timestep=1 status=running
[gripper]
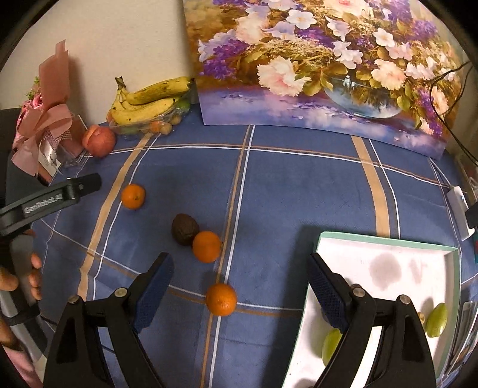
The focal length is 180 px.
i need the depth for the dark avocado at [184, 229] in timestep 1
Estimated at 20.6 centimeters.
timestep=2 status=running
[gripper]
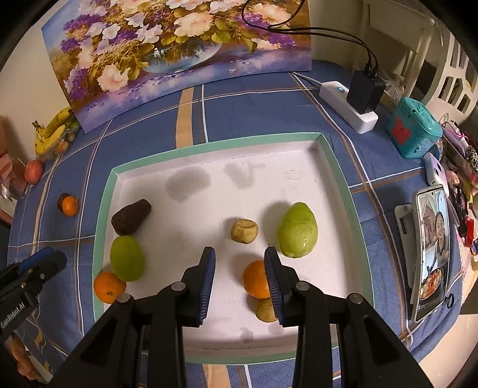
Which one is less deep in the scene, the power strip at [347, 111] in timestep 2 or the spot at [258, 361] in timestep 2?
The spot at [258, 361] in timestep 2, I think.
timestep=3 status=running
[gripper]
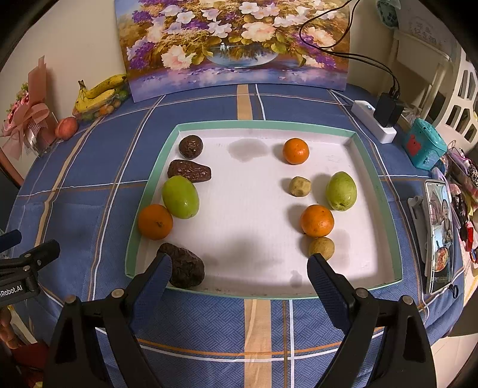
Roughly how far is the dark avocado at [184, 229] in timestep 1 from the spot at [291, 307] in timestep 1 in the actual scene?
roughly 15.1 centimeters
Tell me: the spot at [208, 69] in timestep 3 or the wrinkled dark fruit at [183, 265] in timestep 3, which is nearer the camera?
The wrinkled dark fruit at [183, 265] in timestep 3.
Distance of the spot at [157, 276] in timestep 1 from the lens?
The depth is 8.3 centimeters.
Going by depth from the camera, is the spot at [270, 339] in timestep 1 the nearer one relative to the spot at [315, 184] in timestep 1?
yes
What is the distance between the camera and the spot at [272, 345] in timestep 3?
Maybe 13.4 centimeters.
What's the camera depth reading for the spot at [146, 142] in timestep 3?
28.9 centimeters from the camera.
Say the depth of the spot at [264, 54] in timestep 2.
Its depth is about 28.5 centimeters.
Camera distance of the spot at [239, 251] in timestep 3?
It's 18.5 centimeters away.
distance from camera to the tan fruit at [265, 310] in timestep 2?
13.6 centimeters or so.
